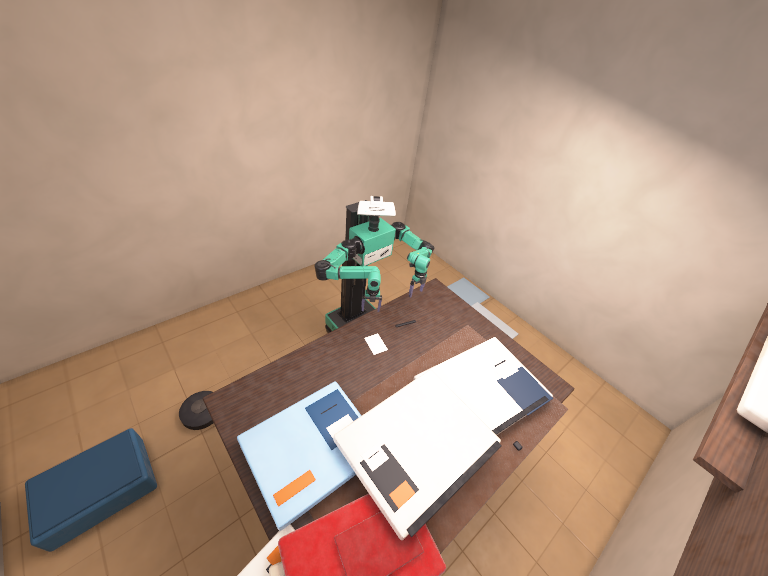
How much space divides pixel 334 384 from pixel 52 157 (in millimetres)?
1946

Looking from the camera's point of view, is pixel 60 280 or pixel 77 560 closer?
pixel 77 560

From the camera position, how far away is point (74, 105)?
1.780 meters

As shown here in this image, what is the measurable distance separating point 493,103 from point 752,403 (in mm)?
2520

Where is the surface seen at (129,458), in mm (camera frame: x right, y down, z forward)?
(-1425, 954, 1915)

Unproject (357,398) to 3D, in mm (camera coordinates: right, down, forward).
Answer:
(-132, 552, 1709)

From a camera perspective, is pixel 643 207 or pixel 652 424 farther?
pixel 652 424

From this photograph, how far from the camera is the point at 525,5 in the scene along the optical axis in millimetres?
2330

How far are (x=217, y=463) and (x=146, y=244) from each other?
1.564m

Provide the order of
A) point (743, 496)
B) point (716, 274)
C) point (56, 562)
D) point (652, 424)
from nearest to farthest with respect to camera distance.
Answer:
point (743, 496), point (56, 562), point (716, 274), point (652, 424)

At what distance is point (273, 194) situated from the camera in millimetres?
2822

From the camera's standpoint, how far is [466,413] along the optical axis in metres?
1.609

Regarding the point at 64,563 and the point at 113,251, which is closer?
the point at 64,563

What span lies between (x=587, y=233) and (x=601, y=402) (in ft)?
4.454

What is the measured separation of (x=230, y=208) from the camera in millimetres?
2656

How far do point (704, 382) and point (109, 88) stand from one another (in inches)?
160.27

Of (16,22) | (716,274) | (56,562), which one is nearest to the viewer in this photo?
(16,22)

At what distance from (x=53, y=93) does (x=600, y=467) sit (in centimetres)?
390.0

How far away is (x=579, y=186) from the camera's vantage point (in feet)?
8.176

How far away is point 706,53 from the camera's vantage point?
177.7 centimetres

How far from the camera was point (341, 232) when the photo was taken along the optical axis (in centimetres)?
359.4

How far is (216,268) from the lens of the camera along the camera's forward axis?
2.889m

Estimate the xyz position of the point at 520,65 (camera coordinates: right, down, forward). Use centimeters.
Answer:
(99.6, -162.3, 249.6)
